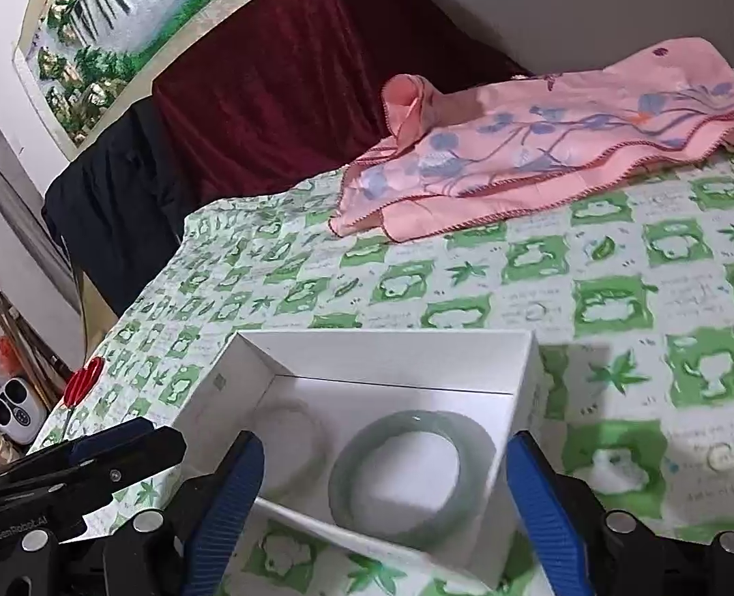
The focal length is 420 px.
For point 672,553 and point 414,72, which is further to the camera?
point 414,72

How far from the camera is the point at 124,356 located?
0.46 m

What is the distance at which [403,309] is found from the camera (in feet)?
0.91

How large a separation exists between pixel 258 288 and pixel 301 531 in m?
0.27

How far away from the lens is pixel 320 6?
42.5 cm

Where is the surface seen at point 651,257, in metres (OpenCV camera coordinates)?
(0.167, -0.028, 0.206)

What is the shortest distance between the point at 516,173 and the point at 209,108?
51.1cm

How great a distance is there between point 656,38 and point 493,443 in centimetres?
65.8

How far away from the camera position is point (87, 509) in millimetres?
122

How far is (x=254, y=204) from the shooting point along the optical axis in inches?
24.98

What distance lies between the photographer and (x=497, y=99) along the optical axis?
52.7 centimetres

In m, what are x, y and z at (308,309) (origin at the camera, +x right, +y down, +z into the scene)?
(-0.046, 0.009, 0.331)

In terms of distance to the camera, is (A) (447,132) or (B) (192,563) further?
(A) (447,132)

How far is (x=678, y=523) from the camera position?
10.4cm

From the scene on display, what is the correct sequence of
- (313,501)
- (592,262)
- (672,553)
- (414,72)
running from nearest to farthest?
(672,553)
(313,501)
(592,262)
(414,72)

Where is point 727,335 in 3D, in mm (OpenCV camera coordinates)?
(173, 13, 145)

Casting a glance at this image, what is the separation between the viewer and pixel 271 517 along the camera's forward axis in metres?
0.19

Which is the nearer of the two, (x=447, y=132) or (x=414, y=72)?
(x=447, y=132)

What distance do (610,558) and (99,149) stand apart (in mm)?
1127

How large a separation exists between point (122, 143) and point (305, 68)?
0.58m

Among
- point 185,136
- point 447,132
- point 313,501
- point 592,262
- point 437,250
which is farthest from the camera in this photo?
point 185,136

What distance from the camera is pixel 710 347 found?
14.7 cm

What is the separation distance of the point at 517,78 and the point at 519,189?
1.224ft
